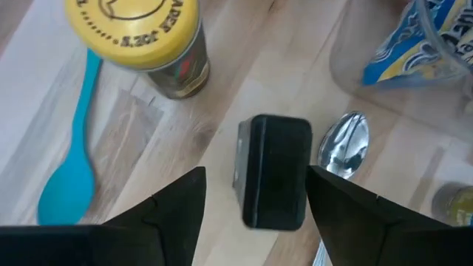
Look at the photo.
The yellow-lidded spice jar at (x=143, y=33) would vanish from the frame earliest under a pan in which direction, left or right?

right

Which way should the camera pan to push the yellow-lidded spice jar out of the frame as quickly as possible: left or right?

right

